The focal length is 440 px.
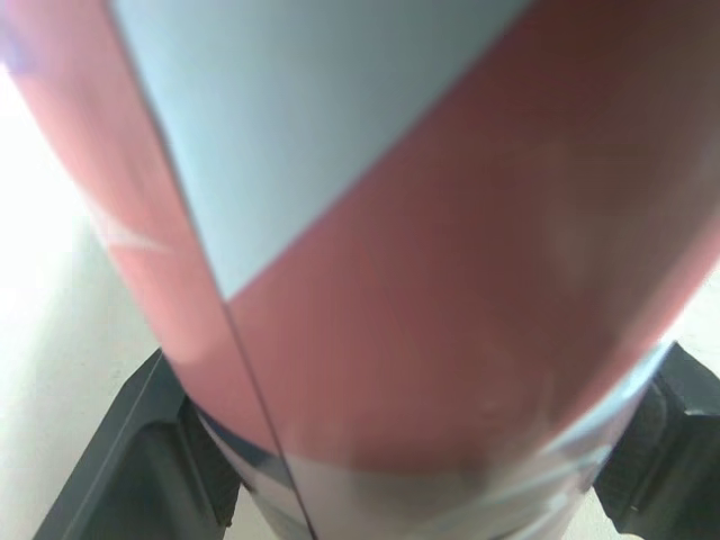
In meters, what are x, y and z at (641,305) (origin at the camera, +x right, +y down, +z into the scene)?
(0.040, 0.005, 0.063)

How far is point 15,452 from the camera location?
11.5 cm

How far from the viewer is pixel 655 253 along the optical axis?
0.054 meters

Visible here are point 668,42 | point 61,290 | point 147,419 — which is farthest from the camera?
point 61,290

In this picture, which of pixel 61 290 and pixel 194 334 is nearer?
pixel 194 334

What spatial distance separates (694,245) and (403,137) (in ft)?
0.163

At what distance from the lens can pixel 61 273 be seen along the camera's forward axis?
143 millimetres

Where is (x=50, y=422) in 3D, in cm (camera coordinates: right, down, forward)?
(-8.4, 4.1, 11.8)

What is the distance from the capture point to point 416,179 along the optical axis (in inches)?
1.71

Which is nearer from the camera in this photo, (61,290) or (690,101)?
(690,101)

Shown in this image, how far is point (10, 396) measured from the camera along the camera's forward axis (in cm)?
12.3

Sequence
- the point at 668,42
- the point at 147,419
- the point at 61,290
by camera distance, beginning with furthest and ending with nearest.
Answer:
the point at 61,290 → the point at 147,419 → the point at 668,42

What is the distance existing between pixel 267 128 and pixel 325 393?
33mm

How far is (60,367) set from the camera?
12.6 centimetres

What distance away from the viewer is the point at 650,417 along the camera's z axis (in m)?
0.062

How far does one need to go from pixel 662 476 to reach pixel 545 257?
0.132ft

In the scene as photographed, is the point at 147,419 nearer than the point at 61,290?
Yes

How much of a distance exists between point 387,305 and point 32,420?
0.122 meters

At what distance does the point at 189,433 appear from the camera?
6.3 cm

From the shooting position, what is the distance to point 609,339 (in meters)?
0.057

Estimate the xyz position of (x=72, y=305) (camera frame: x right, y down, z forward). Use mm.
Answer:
(-90, 11, 136)
